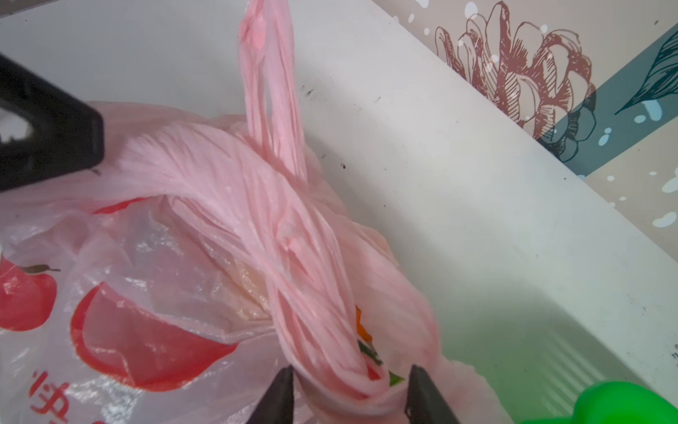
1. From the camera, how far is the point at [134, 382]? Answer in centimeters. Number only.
11.2
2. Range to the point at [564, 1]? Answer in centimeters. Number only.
33.1
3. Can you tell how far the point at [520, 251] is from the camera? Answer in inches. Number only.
13.1
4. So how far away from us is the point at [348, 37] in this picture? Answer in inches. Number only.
15.9
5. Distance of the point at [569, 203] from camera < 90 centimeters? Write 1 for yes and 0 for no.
1
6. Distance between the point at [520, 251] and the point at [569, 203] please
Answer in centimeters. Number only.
12.8
